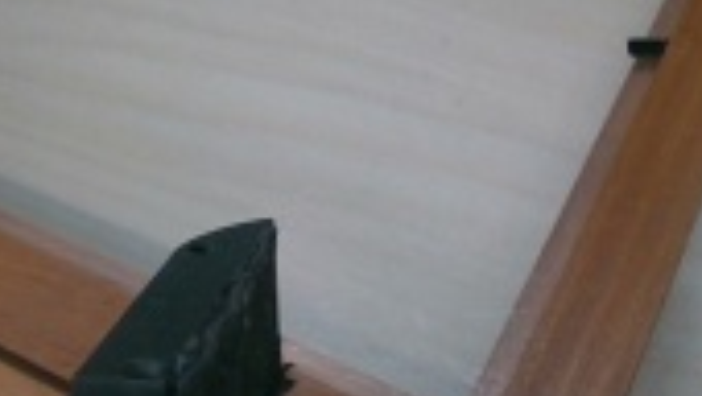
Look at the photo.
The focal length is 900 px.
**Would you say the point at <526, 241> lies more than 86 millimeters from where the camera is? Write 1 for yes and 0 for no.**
1

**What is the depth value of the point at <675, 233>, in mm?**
151

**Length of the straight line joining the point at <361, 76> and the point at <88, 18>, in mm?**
81

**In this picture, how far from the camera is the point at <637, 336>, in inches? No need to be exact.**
6

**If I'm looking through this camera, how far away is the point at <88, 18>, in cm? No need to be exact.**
25

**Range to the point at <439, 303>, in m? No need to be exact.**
0.19

